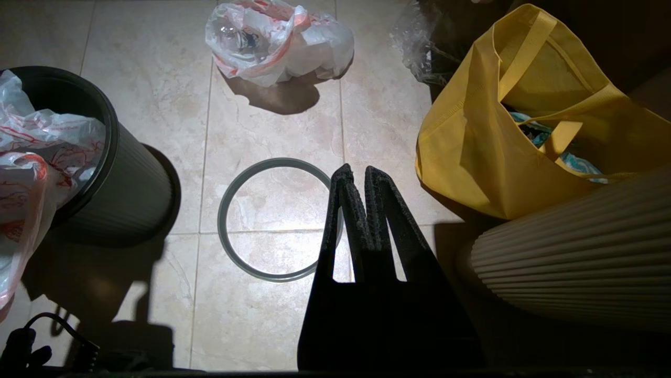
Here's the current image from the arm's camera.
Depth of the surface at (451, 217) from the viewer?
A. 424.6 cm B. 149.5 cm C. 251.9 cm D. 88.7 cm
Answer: D.
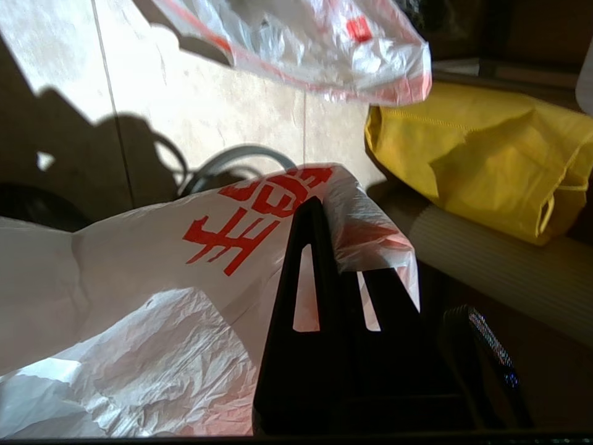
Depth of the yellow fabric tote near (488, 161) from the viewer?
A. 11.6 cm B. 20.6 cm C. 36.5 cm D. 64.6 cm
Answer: D.
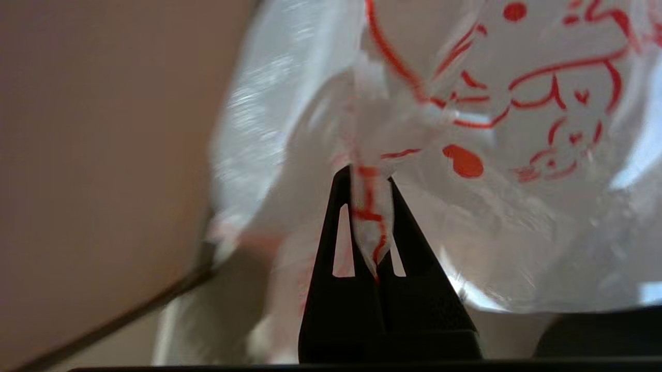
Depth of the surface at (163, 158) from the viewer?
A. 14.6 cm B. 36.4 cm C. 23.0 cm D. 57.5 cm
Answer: B.
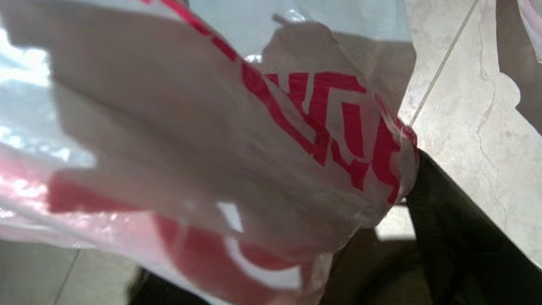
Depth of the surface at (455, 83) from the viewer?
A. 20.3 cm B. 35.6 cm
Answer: B.
